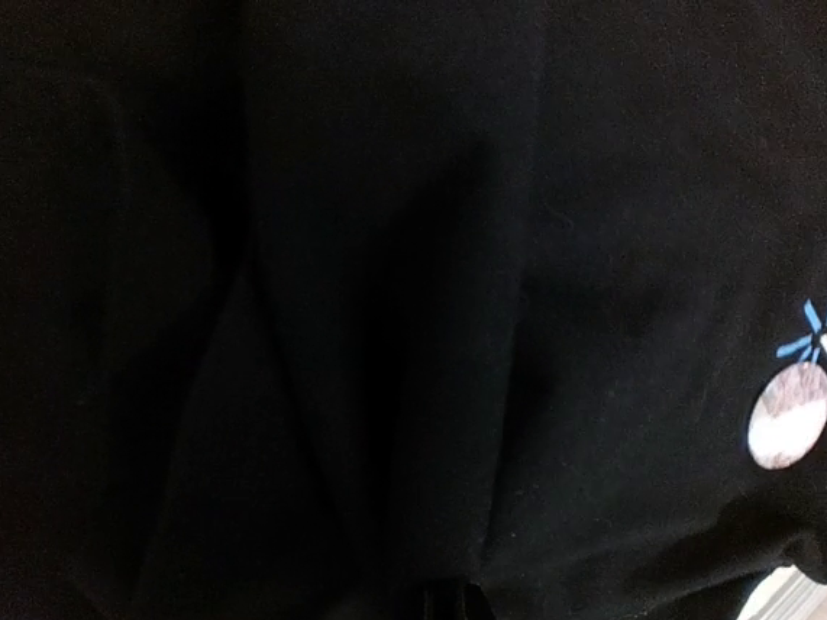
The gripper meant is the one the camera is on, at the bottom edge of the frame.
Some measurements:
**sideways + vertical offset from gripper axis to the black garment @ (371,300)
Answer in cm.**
1.1 centimeters to the left; 5.6 centimeters up

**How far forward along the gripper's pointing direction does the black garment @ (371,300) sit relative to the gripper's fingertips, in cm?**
2.1 centimeters

